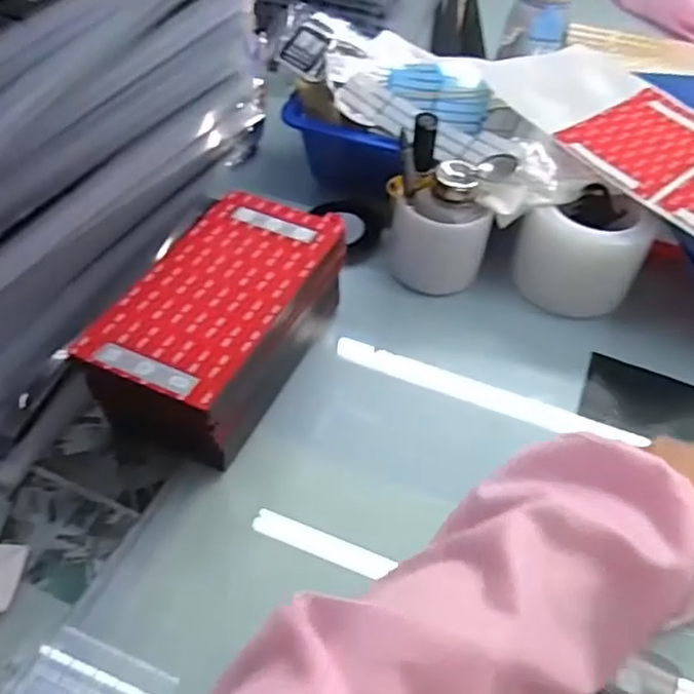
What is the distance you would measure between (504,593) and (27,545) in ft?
1.008

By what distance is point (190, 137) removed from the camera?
0.534 m

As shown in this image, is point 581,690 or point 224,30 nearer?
point 581,690

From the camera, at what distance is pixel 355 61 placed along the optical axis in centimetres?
66.8

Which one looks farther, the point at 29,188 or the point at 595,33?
the point at 595,33

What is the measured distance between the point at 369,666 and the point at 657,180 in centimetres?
49.7

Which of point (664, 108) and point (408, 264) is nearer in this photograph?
point (408, 264)

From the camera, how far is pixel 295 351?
52.7 centimetres

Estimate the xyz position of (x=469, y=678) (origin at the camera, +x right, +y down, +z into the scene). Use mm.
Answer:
(47, 127, 259)

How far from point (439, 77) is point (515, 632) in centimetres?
54.6

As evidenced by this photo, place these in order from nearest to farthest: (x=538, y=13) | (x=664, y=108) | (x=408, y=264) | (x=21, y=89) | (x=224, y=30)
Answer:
(x=21, y=89) < (x=224, y=30) < (x=408, y=264) < (x=664, y=108) < (x=538, y=13)

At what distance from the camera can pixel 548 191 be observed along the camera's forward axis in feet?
1.905

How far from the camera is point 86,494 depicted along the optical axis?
0.464 m

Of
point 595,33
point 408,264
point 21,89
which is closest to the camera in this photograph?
point 21,89

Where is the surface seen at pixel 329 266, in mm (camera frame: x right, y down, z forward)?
(-14, -63, 525)

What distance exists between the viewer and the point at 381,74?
2.178 ft

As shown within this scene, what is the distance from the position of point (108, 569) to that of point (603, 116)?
0.579 meters

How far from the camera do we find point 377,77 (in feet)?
2.167

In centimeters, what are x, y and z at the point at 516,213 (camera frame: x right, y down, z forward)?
(14.8, -11.6, 58.6)

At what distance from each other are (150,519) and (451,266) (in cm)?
32.7

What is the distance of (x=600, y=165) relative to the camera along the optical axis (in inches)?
22.79

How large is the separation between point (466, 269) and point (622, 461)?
0.992 ft

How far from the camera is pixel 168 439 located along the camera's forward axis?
1.610 feet
